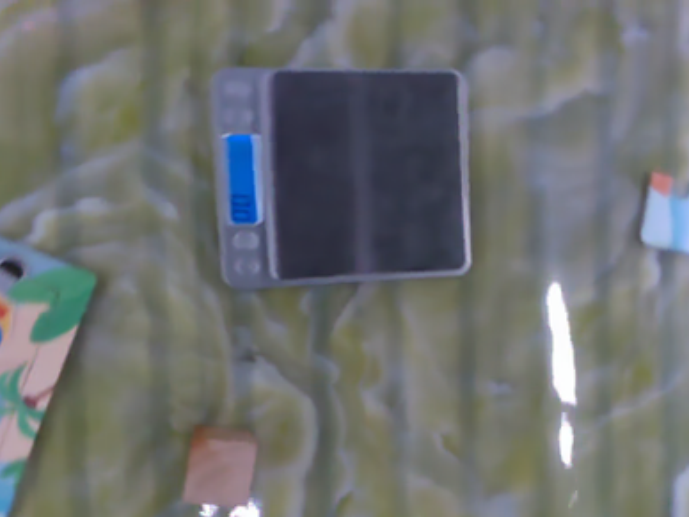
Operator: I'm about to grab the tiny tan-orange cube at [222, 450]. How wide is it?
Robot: 3 cm
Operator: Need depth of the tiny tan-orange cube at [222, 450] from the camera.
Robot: 38 cm
